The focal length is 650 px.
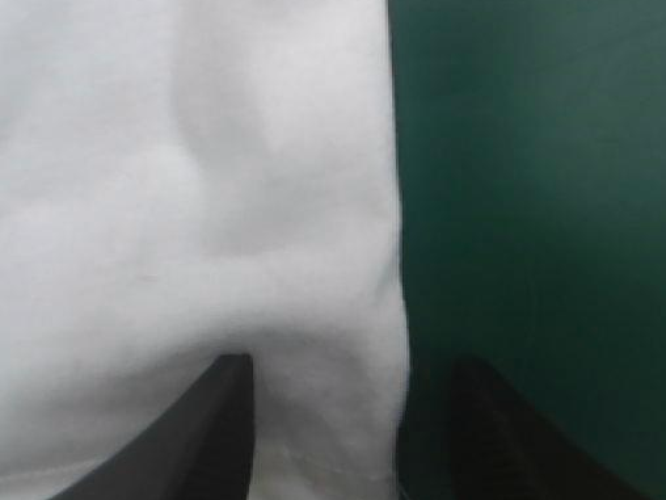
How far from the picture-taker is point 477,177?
4.39 inches

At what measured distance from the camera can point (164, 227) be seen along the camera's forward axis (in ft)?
0.384

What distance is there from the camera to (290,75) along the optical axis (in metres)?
0.105

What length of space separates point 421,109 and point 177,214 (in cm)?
4.7

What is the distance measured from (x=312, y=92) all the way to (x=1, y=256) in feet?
0.213

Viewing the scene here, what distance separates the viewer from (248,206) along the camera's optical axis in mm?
113

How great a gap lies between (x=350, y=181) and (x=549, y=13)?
4.2 cm

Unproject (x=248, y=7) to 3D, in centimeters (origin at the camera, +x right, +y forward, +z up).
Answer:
(-1.4, 10.5, 3.9)

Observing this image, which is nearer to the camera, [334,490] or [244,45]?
[244,45]

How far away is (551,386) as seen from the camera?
0.121m

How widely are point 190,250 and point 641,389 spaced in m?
0.086

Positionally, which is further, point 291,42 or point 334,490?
point 334,490

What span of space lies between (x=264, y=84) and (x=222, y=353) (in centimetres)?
4.9

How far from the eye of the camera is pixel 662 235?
0.360 ft

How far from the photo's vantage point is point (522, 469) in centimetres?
8.2

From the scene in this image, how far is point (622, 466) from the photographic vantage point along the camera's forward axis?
0.408ft

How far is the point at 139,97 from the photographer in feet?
0.372

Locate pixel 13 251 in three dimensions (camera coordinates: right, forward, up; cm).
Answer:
(-5.8, 12.0, 0.0)

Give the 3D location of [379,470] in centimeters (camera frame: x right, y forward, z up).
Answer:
(0.9, 12.4, -4.2)

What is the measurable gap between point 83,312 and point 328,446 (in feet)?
0.170
